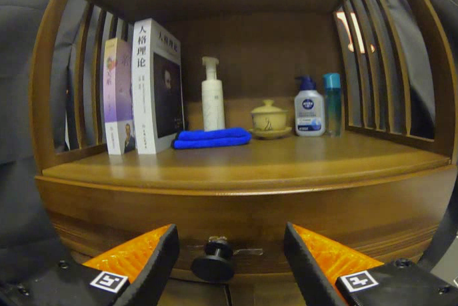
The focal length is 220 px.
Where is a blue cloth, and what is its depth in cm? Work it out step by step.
Location: (229, 137)
Opposite edges: (175, 140), (251, 135)
Span in pixels = sqrt((251 - 175)**2 + (140 - 135)**2) = 76 px
True span ~ 13.4 cm
Depth = focal length * true span / span in pixels = 220 * 13.4 / 76 = 38.8 cm
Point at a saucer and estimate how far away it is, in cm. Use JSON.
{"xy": [267, 135], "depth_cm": 42.0}
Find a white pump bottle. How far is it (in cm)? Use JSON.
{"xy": [211, 85], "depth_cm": 42.9}
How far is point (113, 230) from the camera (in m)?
0.197
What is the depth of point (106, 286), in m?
0.055
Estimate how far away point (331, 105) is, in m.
0.406
